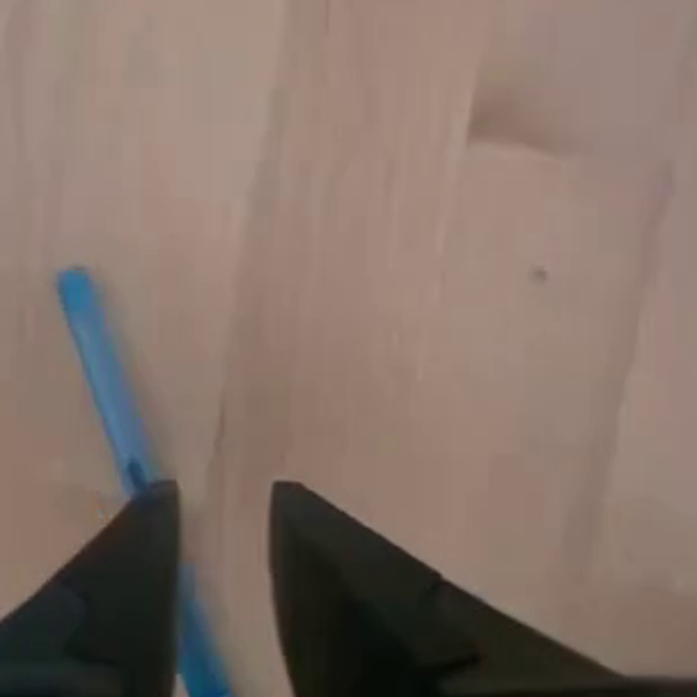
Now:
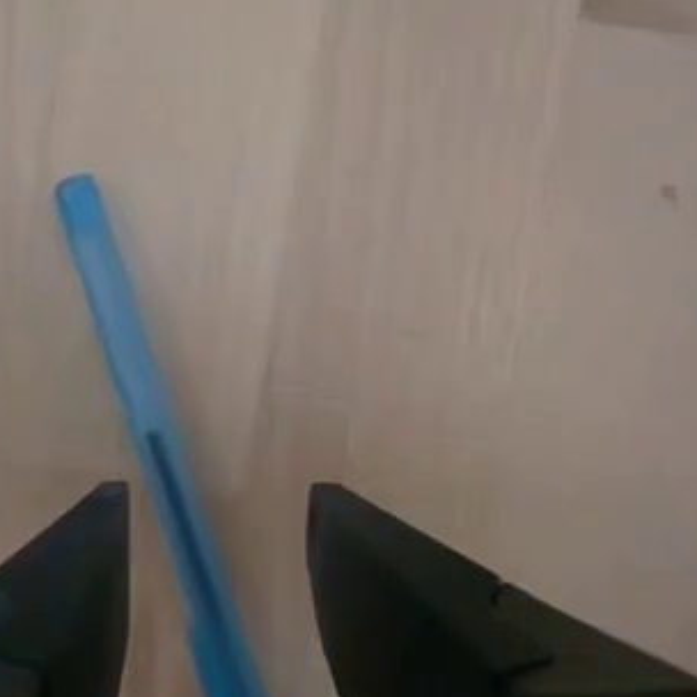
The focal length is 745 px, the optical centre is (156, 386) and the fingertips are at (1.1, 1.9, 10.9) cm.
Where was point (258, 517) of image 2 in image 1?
[216, 526]
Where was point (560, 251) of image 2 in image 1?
[452, 320]
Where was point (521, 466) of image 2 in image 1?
[419, 487]
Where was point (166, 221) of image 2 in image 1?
[140, 300]
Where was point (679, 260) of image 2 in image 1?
[548, 326]
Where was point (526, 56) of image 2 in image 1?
[425, 172]
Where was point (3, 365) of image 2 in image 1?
[19, 409]
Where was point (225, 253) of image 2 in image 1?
[186, 323]
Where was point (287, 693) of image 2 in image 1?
[236, 656]
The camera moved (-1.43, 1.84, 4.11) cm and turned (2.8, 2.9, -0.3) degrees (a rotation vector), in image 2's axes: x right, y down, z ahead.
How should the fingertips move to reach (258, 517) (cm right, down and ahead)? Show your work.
Match in image 1: (216, 526)
Lens distortion: small
Corrected for the turn = (216, 526) rotated by (-2.8, -2.9, 0.3) degrees = (178, 564)
Disparity in x = 178 - 258 = -80 px
Pixels from centre = 178 - 156 = 22 px
Depth = (focal length · move right - pixels from centre · move ahead) / disparity = (745 · (-1.43) - 22 · 4.11) / (-80) = (-1065.35 - 90.42) / (-80) = -1155.77 / (-80) = 14.4 cm
Right of the camera = (x - centre x) · depth / focal length = (258 - 156) · 14.4 / 745 = 2.0 cm
Down from the camera = (y - centre y) · depth / focal length = (517 - 386) · 14.4 / 745 = 2.5 cm
Offset = (right, down, depth) - fingertips = (2.0, 2.5, 14.4) - (1.1, 1.9, 10.9) = (0.9, 0.6, 3.5) cm
Between the fingers? no
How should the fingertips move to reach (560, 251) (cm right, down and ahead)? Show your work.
Match in image 1: (452, 320)
Lens distortion: small
Corrected for the turn = (452, 320) rotated by (-2.8, -2.9, 0.3) degrees = (409, 359)
Disparity in x = 409 - 560 = -151 px
Pixels from centre = 409 - 156 = 253 px
Depth = (focal length · move right - pixels from centre · move ahead) / disparity = (745 · (-1.43) - 253 · 4.11) / (-151) = (-1065.35 - 1039.83) / (-151) = -2105.18 / (-151) = 13.9 cm
Right of the camera = (x - centre x) · depth / focal length = (560 - 156) · 13.9 / 745 = 7.5 cm
Down from the camera = (y - centre y) · depth / focal length = (251 - 386) · 13.9 / 745 = -2.5 cm
Offset = (right, down, depth) - fingertips = (7.5, -2.5, 13.9) - (1.1, 1.9, 10.9) = (6.4, -4.4, 3.0) cm
Between the fingers? no
